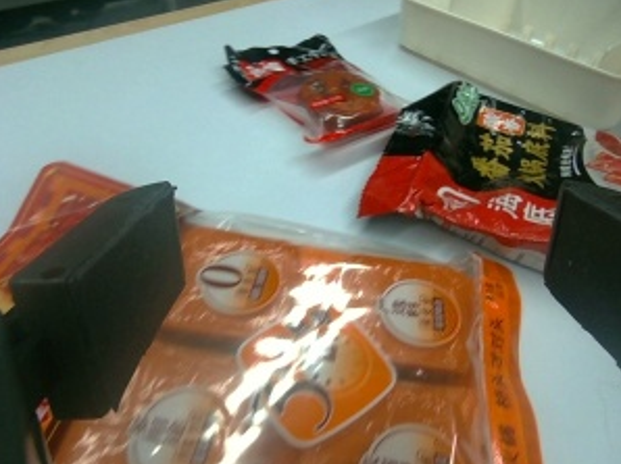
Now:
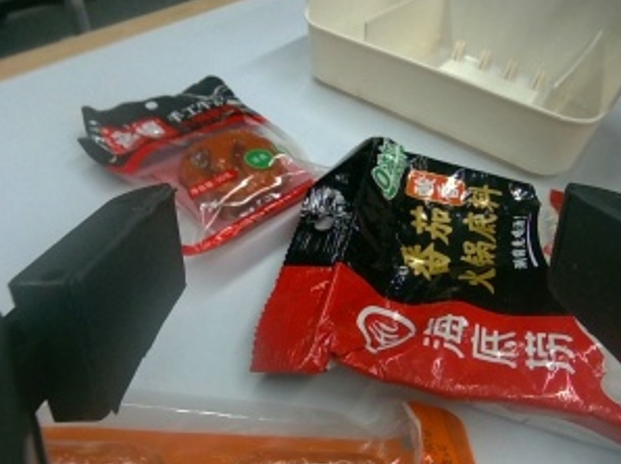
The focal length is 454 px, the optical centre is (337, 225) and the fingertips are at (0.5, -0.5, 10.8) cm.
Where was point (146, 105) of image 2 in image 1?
[269, 51]
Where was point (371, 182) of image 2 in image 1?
[452, 108]
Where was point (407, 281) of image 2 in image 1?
[475, 178]
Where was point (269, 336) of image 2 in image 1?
[374, 192]
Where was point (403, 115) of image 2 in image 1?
[474, 77]
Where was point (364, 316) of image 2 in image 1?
[442, 191]
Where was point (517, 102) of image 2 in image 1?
[573, 62]
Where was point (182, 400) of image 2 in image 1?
[308, 228]
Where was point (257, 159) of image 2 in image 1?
[361, 89]
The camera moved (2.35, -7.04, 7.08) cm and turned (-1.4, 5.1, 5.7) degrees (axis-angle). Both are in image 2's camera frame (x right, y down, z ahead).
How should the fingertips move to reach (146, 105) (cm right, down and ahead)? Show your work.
In image 1: (269, 51)
Lens distortion: small
Without the rotation = (269, 51) rotated by (1.4, -5.1, -5.7) degrees = (208, 45)
Parallax in x = 208 - 146 = 62 px
Pixels from centre = 208 - 337 = -129 px
Depth = (focal length * move right - pixels from centre * move ahead) / parallax = (454 * 2.35 - (-129) * 7.08) / 62 = (1066.9 - (-913.32)) / 62 = 1980.22 / 62 = 31.9 cm
Right of the camera = (x - centre x) * depth / focal length = (146 - 337) * 31.9 / 454 = -13.4 cm
Down from the camera = (y - centre y) * depth / focal length = (105 - 225) * 31.9 / 454 = -8.4 cm
Offset = (right, down, depth) - fingertips = (-13.4, -8.4, 31.9) - (0.5, -0.5, 10.8) = (-13.9, -7.9, 21.1) cm
Between the fingers? no
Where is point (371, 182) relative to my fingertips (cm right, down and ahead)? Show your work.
In image 1: (452, 108)
Lens distortion: small
Without the rotation = (452, 108) rotated by (1.4, -5.1, -5.7) degrees = (398, 89)
Parallax in y = 89 - 182 = -93 px
Pixels from centre = 89 - 225 = -136 px
Depth = (focal length * move down - pixels from centre * move ahead) / parallax = (454 * (-7.04) - (-136) * 7.08) / (-93) = (-3196.16 - (-962.88)) / (-93) = -2233.28 / (-93) = 24.0 cm
Right of the camera = (x - centre x) * depth / focal length = (371 - 337) * 24.0 / 454 = 1.8 cm
Down from the camera = (y - centre y) * depth / focal length = (182 - 225) * 24.0 / 454 = -2.3 cm
Offset = (right, down, depth) - fingertips = (1.8, -2.3, 24.0) - (0.5, -0.5, 10.8) = (1.3, -1.8, 13.2) cm
Between the fingers? no
